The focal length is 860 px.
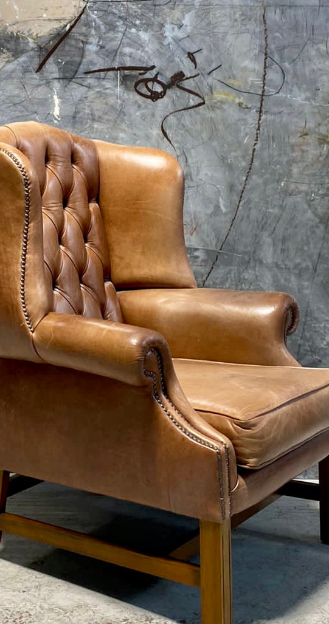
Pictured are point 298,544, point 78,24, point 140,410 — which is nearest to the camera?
point 140,410

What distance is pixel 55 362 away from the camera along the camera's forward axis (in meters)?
2.03

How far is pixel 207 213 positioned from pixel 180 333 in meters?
0.68

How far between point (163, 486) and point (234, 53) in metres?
1.66

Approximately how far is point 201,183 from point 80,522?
121 centimetres

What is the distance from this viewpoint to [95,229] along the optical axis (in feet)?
8.47

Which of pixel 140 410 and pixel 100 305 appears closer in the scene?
pixel 140 410

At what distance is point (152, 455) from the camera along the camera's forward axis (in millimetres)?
1970

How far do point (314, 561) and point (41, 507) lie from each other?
33.5 inches

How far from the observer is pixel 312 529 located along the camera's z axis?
260 cm

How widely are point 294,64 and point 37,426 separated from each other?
1.60 m

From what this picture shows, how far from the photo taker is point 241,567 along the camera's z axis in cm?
233

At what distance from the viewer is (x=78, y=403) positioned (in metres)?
2.09

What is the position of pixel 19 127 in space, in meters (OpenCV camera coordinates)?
(-0.40, -0.50, 2.30)

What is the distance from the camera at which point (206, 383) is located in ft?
6.94

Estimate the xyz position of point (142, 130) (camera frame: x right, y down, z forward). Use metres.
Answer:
(-0.08, -0.64, 3.00)

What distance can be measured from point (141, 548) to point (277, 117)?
1.51 meters

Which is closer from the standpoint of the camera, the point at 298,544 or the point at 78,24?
the point at 298,544

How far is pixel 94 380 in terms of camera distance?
6.72 ft

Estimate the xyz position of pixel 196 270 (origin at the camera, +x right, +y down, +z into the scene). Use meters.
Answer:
(0.11, -0.15, 3.05)

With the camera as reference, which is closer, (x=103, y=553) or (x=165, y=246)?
(x=103, y=553)

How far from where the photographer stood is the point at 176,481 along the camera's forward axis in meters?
1.94

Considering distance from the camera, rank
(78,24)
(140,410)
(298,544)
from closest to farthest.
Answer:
(140,410)
(298,544)
(78,24)
